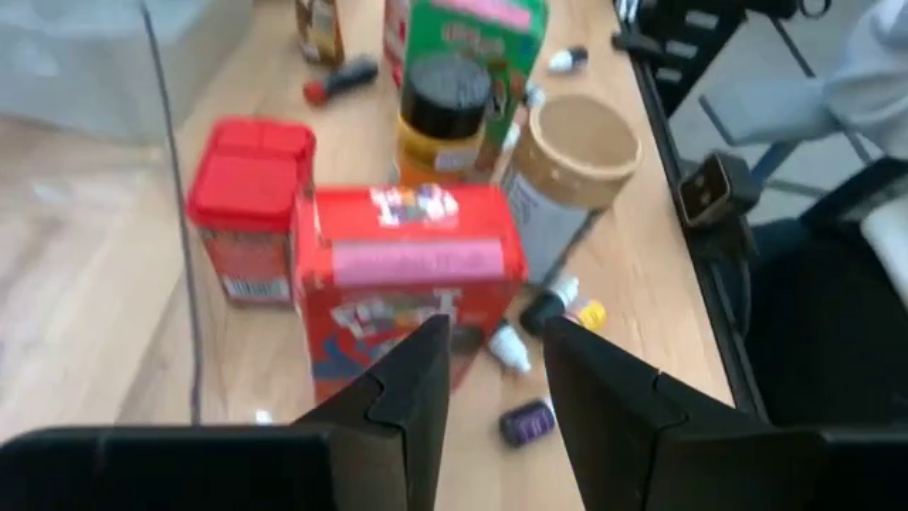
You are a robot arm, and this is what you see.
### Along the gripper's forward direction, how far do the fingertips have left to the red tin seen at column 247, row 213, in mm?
92

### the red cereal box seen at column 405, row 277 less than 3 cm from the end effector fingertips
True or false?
False.

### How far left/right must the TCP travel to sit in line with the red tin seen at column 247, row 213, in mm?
99 left

